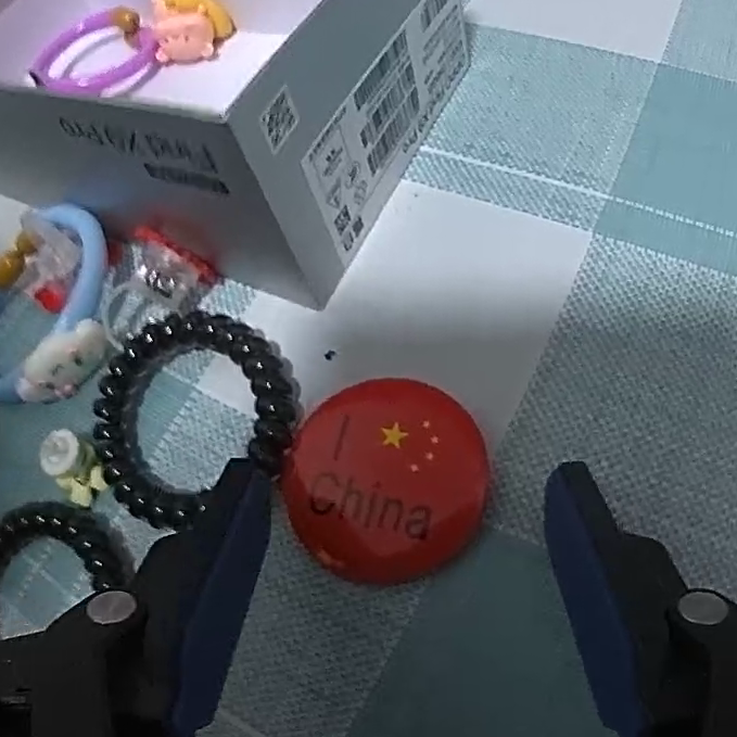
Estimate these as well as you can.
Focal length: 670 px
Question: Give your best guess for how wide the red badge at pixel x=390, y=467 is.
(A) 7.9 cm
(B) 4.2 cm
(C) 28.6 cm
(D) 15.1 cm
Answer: B

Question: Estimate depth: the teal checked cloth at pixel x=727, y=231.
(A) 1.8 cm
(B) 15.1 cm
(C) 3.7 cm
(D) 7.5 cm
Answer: B

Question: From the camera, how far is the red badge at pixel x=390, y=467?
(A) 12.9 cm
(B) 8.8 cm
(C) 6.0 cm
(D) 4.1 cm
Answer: A

